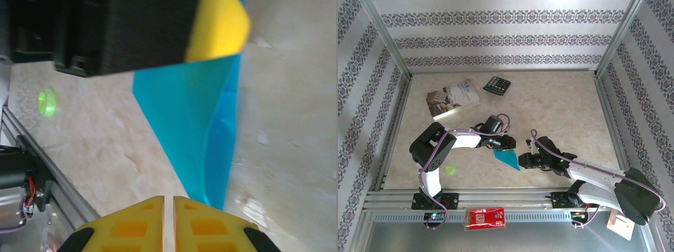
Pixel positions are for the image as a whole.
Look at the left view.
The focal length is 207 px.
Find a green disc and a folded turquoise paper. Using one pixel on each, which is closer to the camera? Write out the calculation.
Green disc: pixel (47, 101), depth ≈ 32.1 cm
Folded turquoise paper: pixel (194, 121), depth ≈ 14.5 cm
Compare the depths: 14.5 < 32.1
Closer to the camera: folded turquoise paper
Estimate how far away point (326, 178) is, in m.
0.098
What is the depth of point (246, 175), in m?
0.123
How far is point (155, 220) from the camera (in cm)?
6.8
